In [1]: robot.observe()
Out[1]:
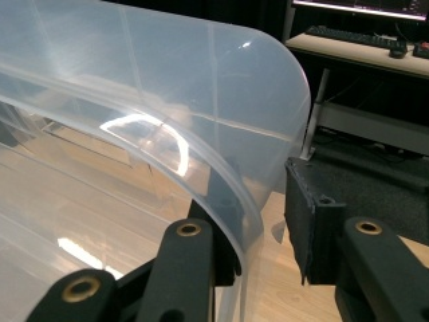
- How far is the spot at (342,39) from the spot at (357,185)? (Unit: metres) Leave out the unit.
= 0.81
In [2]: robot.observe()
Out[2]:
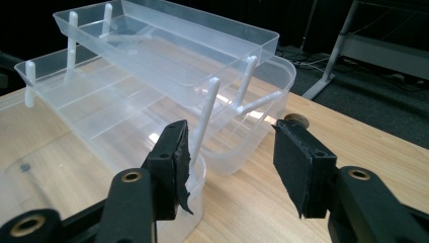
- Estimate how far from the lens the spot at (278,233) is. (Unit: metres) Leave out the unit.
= 0.29
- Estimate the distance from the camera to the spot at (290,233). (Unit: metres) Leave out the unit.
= 0.29
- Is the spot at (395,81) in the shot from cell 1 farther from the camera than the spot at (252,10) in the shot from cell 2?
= No.
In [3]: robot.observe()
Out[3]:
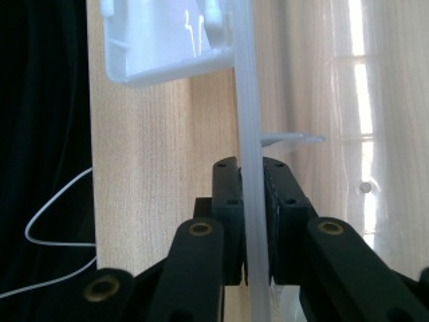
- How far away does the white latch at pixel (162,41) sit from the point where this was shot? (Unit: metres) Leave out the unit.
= 0.10
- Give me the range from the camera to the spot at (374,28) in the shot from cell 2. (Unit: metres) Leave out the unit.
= 1.52
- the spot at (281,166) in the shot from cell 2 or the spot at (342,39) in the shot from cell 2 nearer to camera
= spot at (281,166) in the shot from cell 2
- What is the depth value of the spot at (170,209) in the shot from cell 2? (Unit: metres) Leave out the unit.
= 0.08
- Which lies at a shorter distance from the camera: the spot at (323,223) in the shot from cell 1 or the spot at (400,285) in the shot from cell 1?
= spot at (400,285) in the shot from cell 1
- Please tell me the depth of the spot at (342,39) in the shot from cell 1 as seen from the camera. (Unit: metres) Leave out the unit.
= 1.21
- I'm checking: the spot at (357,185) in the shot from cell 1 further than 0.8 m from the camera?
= Yes.
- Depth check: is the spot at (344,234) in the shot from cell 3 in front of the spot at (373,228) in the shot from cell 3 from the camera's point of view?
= Yes.
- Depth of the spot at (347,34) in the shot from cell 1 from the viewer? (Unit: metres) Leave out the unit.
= 1.27
